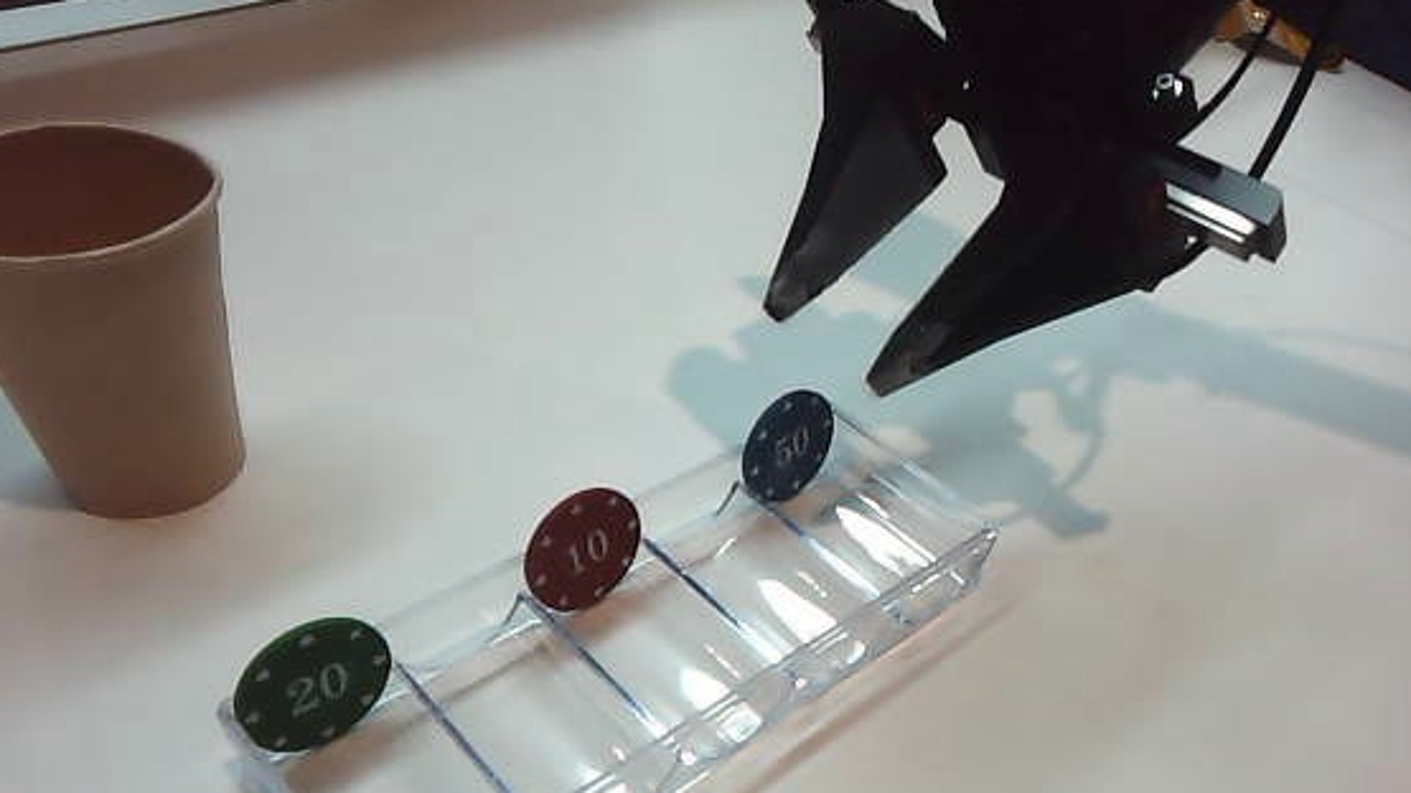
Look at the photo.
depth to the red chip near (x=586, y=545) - 31.6 centimeters
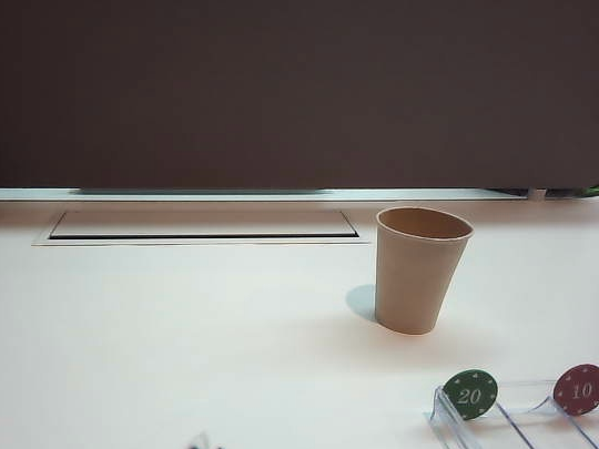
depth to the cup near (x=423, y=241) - 37.9 centimeters
